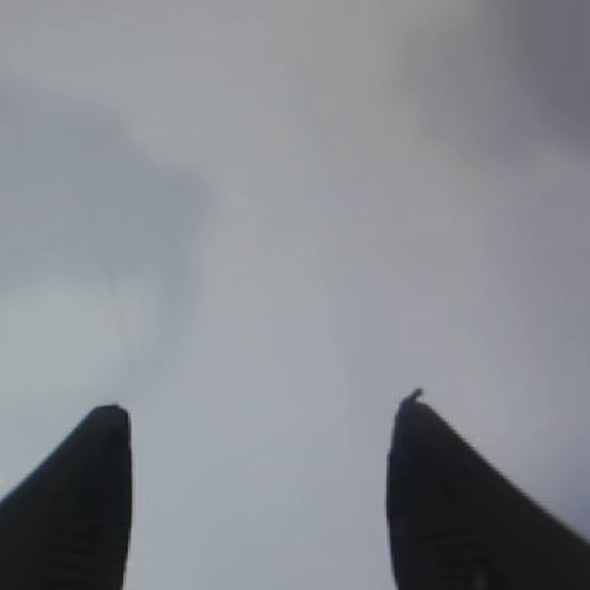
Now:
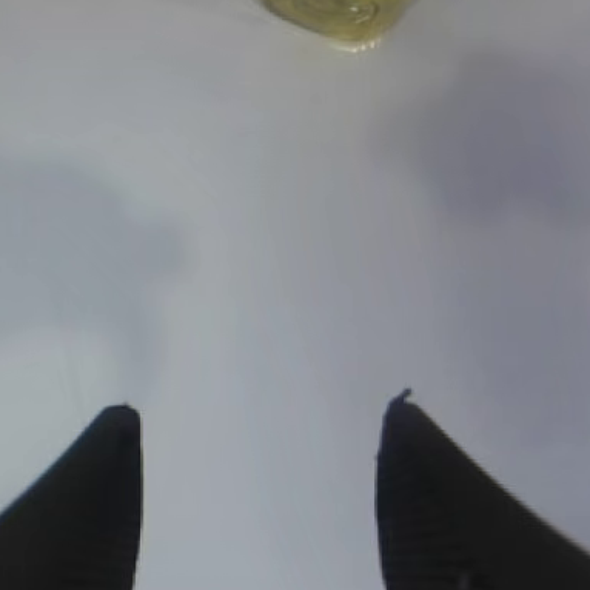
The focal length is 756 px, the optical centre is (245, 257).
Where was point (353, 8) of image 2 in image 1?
out of view
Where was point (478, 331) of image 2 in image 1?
[527, 221]
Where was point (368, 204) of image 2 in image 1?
[413, 87]
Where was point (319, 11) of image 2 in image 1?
out of view
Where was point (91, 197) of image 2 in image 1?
[120, 85]
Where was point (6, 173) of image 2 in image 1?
[32, 60]
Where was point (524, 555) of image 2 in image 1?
on the gripper
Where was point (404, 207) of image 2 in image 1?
[451, 90]
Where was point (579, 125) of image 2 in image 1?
out of view
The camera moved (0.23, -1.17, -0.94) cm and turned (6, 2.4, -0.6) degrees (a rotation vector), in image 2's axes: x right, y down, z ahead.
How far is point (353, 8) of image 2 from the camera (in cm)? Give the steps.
In image 1: out of view, so can't triangulate
Estimated depth ~ 29.0 cm
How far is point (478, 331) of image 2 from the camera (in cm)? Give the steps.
In image 1: (527, 221)
Lens distortion: small
Corrected for the turn = (527, 221) rotated by (-6, -2.4, 0.6) degrees = (492, 303)
Disparity in y = 303 - 331 = -28 px
Pixels from centre = 303 - 257 = 46 px
Depth = (focal length * move down - pixels from centre * move ahead) / disparity = (756 * (-1.17) - 46 * (-0.94)) / (-28) = (-884.52 - (-43.24)) / (-28) = -841.28 / (-28) = 30.0 cm
